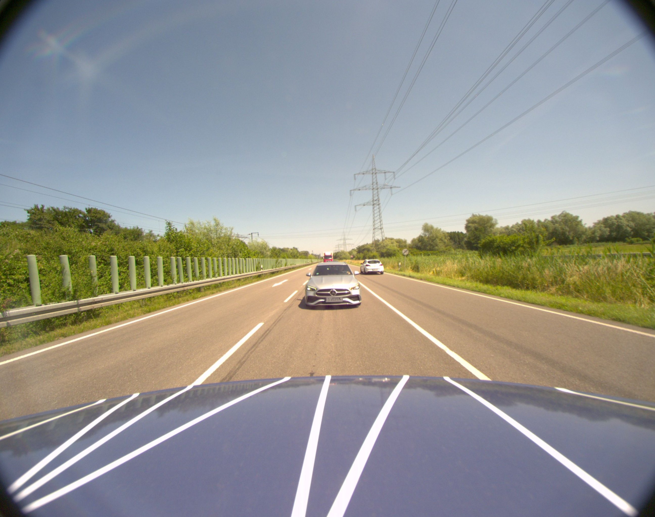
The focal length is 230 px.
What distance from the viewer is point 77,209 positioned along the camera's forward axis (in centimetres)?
3962

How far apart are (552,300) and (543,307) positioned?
187 centimetres

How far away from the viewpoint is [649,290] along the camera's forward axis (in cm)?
674

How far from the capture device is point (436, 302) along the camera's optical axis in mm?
8265

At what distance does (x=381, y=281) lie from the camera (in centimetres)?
1591

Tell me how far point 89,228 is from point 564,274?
5980 centimetres

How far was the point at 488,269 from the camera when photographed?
41.1ft

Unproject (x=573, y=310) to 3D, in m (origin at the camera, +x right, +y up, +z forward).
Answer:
(6.58, -1.32, 6.18)

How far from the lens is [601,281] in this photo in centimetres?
707

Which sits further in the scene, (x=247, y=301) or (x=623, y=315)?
(x=247, y=301)

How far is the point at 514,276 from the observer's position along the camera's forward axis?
33.3 ft

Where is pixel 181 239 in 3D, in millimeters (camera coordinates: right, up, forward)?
(-9512, 1359, 14802)

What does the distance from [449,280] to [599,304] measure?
27.1ft

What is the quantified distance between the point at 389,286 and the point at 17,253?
15.5m

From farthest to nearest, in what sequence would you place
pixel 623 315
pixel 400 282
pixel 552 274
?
pixel 400 282 > pixel 552 274 > pixel 623 315

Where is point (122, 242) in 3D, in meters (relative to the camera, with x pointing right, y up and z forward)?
(-9.99, 0.90, 11.15)

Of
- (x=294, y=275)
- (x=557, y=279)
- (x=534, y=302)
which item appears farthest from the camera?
(x=294, y=275)

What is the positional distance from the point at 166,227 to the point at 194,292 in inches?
219

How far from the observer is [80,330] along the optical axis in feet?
19.5

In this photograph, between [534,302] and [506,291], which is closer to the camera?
[534,302]

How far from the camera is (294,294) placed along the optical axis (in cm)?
1128

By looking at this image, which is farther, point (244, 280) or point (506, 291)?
point (244, 280)

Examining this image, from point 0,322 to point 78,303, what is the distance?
1.61m
